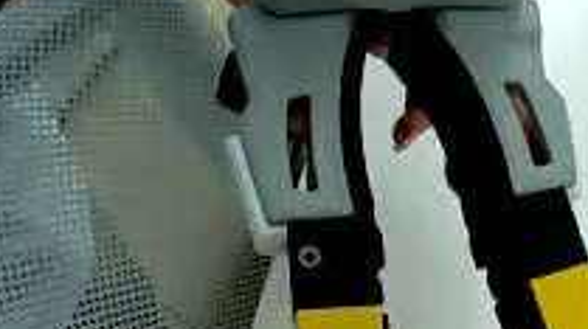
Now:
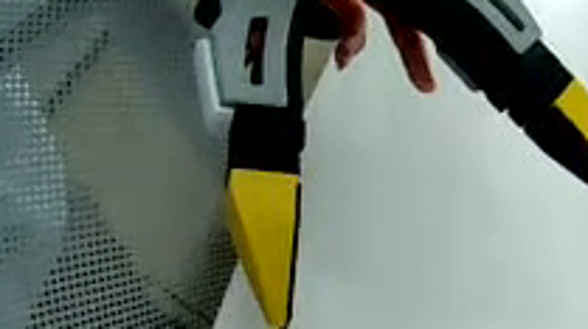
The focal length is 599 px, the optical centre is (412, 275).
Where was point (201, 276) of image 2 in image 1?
[227, 296]
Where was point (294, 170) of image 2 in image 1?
moved
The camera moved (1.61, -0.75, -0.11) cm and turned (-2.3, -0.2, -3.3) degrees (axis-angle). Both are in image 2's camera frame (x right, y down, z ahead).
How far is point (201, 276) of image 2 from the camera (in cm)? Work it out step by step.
Match in image 1: (227, 296)
Lens distortion: too large to triangulate
Depth by eye ~ 30.0 cm
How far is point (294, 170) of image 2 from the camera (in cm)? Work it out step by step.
Match in image 1: it moved, so can't triangulate
Depth by eye ~ 17.5 cm
